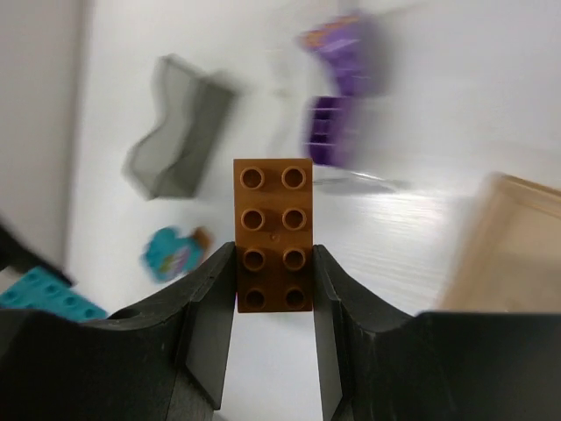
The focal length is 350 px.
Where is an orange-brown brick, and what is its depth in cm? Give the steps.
Position in the image: (273, 192)
Opposite edges: (273, 159), (273, 310)
Apparent size = 310 - 159 = 151 px
Physical size: about 6.0 cm
Depth = focal length * physical size / apparent size = 350 * 6.0 / 151 = 13.9 cm
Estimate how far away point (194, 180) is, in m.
0.44
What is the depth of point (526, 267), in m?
0.23
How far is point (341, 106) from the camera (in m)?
0.29
